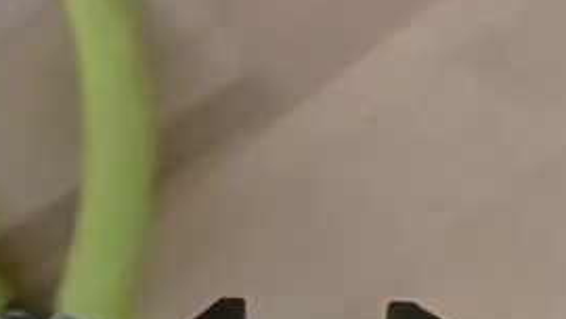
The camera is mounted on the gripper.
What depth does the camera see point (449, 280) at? 16.7 cm.
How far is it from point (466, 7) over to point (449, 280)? 6.5 cm.
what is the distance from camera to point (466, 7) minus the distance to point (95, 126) 2.4 cm.
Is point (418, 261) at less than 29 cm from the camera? Yes.
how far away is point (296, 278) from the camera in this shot 15.9 cm.
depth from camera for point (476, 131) 16.4 cm.
